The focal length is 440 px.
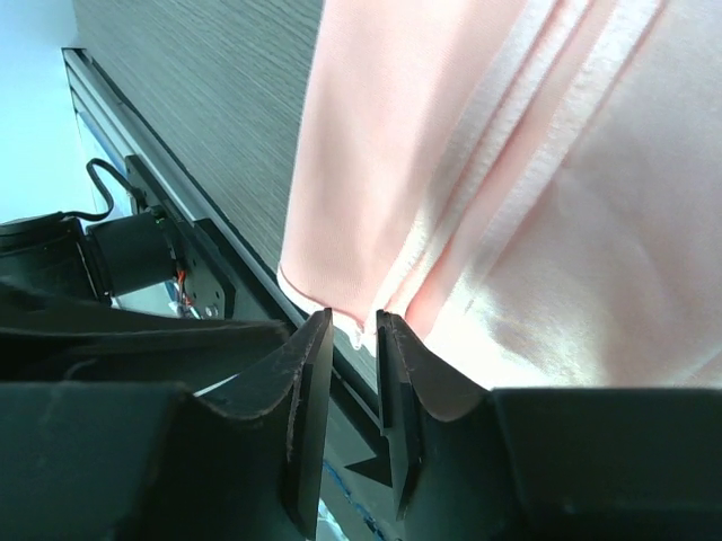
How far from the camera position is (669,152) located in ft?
0.33

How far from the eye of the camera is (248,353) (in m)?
0.15

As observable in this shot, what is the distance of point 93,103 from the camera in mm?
482

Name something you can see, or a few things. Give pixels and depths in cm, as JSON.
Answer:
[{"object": "napkin", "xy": [542, 169], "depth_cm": 12.1}]

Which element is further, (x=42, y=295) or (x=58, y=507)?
(x=42, y=295)

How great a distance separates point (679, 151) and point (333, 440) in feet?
0.81

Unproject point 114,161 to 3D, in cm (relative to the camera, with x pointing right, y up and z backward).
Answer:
(-27.3, 11.9, -48.2)

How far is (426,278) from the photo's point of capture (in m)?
0.16

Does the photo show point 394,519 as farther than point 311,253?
Yes

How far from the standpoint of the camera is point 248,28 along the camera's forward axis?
0.21m

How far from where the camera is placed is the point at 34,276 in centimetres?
29.8

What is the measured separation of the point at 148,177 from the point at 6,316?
318mm

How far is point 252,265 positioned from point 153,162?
6.24 inches

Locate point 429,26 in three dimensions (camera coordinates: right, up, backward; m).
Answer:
(0.019, 0.070, -0.126)

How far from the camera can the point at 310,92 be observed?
0.16 m

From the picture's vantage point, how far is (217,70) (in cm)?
25.1

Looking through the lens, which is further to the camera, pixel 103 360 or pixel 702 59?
pixel 103 360
